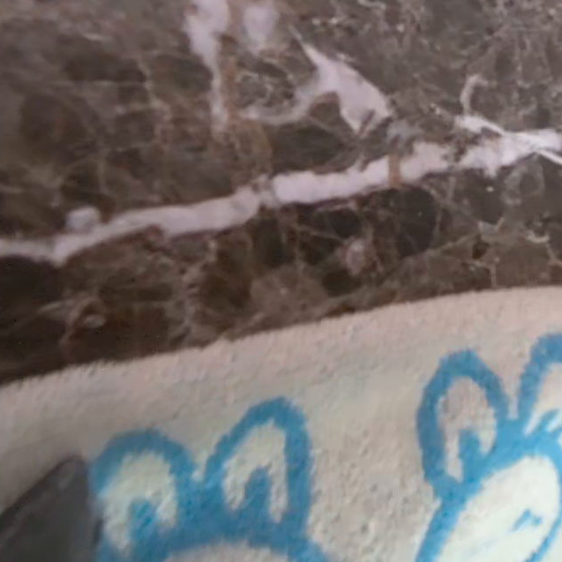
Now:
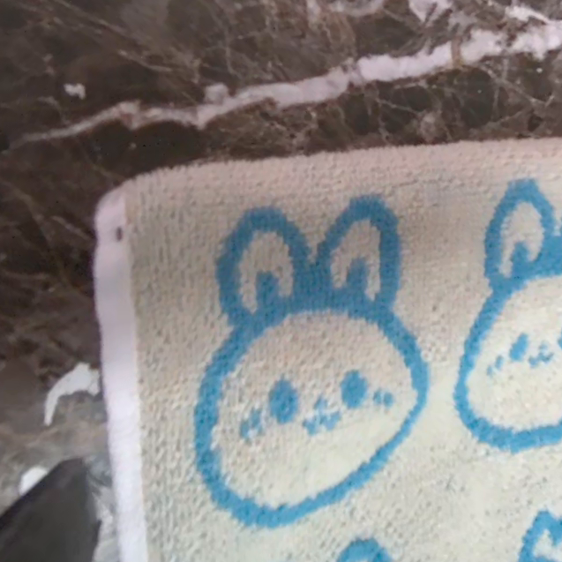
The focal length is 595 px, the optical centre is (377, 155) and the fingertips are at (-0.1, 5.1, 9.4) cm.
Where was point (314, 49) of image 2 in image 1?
[217, 164]
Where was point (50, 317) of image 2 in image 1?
out of view
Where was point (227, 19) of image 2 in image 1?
[102, 127]
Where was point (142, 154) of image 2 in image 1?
out of view
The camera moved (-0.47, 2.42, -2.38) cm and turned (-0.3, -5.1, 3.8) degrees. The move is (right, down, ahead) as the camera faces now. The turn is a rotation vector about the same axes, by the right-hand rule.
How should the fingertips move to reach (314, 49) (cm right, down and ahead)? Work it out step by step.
Same point in image 1: (217, 164)
Lens distortion: small
Corrected for the turn = (217, 164) rotated by (0.3, 5.1, -3.8) degrees = (273, 169)
Parallax in y = 169 − 49 = 120 px
Pixels from centre = 169 − 155 = 14 px
Depth = (focal length × move down − pixels from centre × move ahead) ÷ parallax = (595 × 2.42 − 14 × (-2.38)) ÷ 120 = (1439.9 − (-33.32)) ÷ 120 = 1473.22 ÷ 120 = 12.3 cm
Right of the camera ≈ -1.3 cm
Down from the camera ≈ -2.0 cm
Offset = (right, down, depth) − fingertips = (-1.3, -2.0, 12.3) − (-0.1, 5.1, 9.4) = (-1.2, -7.1, 2.9) cm
Between the fingers? no
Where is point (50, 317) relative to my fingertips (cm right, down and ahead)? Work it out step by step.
Same point in image 1: out of view, so can't triangulate
Depth by eye ≈ 11.7 cm
Right of the camera ≈ -6.4 cm
Down from the camera ≈ 3.0 cm
Offset = (right, down, depth) − fingertips = (-6.4, 3.0, 11.7) − (-0.1, 5.1, 9.4) = (-6.3, -2.1, 2.3) cm
Between the fingers? no
